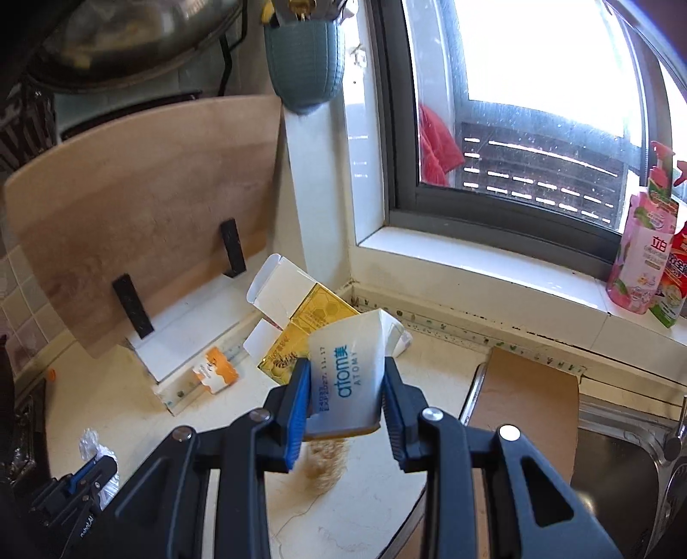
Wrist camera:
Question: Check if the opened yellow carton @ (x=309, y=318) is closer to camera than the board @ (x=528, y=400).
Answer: Yes

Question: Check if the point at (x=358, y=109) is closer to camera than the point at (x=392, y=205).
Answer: Yes

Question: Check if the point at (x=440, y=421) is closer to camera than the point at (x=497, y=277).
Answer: Yes

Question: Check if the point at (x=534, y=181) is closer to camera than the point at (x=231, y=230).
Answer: No

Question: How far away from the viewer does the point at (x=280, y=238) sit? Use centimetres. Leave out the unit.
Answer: 38.1

